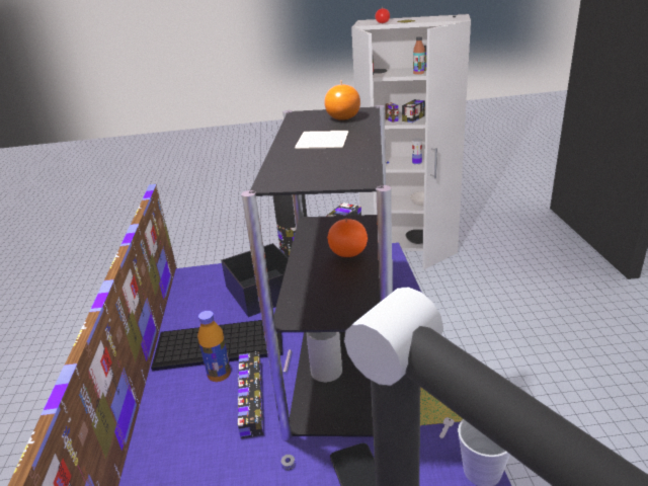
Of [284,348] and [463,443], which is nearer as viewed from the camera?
[463,443]

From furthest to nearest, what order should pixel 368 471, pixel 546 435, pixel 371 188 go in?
pixel 368 471, pixel 371 188, pixel 546 435

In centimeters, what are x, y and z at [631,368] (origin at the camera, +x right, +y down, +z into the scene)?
(122.8, 50.0, 213.2)

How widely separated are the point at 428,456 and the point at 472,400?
1.768 ft

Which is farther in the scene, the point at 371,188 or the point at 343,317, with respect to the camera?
the point at 343,317

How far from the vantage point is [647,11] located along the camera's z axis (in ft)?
7.514

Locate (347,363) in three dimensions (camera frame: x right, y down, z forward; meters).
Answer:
(0.053, 0.269, 1.187)

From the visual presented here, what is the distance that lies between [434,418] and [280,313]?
1.241 ft

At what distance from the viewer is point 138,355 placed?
116.0 centimetres

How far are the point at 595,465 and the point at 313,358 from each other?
2.396ft

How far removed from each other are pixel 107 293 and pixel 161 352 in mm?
282

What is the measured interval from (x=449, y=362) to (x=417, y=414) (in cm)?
12.4

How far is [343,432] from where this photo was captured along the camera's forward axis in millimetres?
1022

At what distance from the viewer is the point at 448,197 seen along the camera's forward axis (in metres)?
2.756

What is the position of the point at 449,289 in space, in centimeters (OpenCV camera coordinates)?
(63.1, 23.3, 269.4)

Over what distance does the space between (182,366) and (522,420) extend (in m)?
0.912

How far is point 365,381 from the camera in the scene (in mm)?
1137

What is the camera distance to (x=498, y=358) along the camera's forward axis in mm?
2233

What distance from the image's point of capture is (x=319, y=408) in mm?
1080

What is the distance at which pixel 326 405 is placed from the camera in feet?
3.561

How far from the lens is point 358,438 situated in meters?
1.015

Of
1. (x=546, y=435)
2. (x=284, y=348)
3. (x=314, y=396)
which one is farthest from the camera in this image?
(x=284, y=348)
